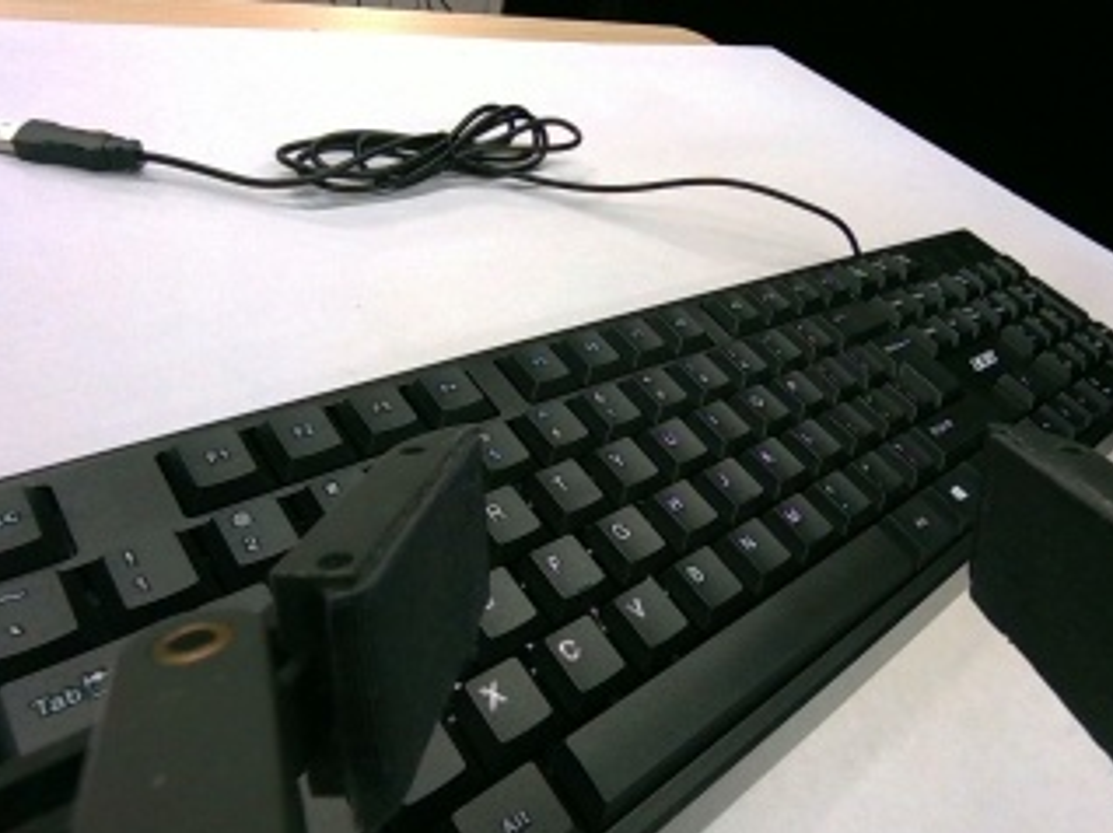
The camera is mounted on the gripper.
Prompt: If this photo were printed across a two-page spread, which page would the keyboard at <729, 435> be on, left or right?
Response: right

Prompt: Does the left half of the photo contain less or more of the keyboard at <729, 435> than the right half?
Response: less

